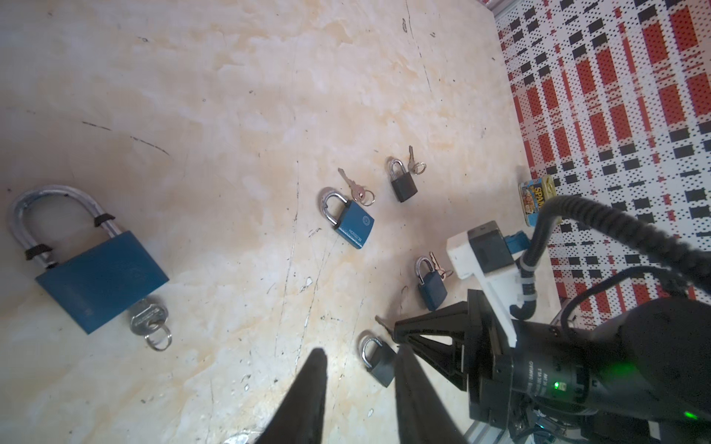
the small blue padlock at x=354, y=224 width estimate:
3.5 centimeters.
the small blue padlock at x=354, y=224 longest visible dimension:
6.1 centimeters.
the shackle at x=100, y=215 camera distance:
15.7 centimeters.
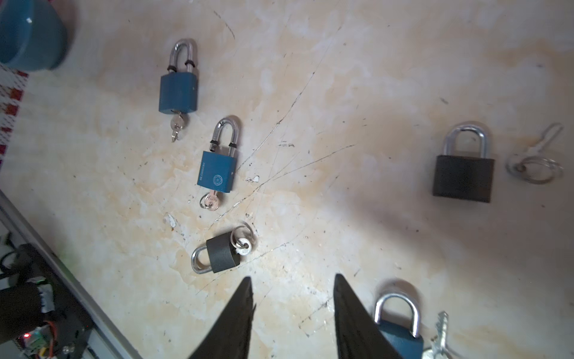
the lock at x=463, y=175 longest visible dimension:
5.3 centimeters.
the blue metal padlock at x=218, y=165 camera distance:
20.1 centimeters.
